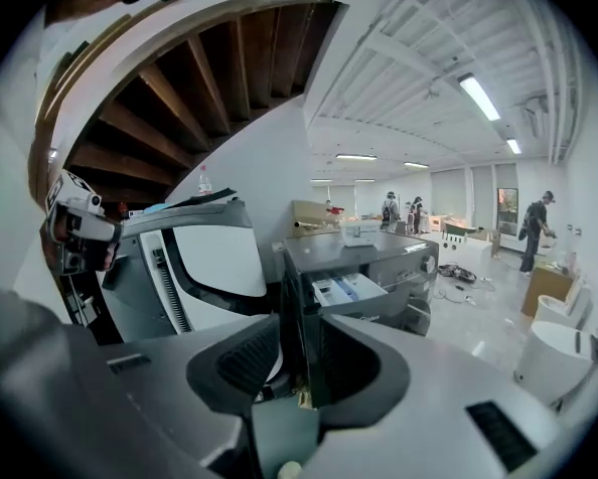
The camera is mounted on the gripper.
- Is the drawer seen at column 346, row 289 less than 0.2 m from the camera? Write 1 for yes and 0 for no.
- 0
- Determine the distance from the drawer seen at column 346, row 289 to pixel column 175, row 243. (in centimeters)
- 52.4 cm.
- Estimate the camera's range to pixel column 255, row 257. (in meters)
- 0.591 m.
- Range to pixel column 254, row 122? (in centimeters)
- 145.9 cm.
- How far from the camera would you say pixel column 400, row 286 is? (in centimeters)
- 44.3 cm.
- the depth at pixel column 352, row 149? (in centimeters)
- 363.5 cm.
